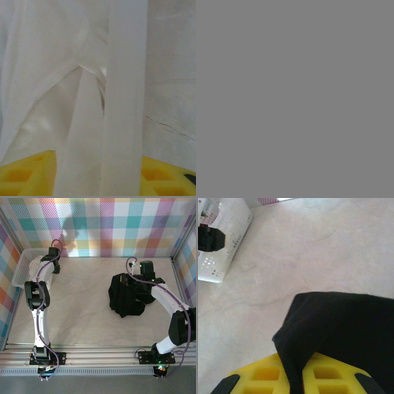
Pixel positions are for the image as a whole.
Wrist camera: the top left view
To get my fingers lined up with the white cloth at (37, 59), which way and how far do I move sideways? left: 5.5 centimeters
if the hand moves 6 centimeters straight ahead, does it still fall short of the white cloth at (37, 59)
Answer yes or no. yes
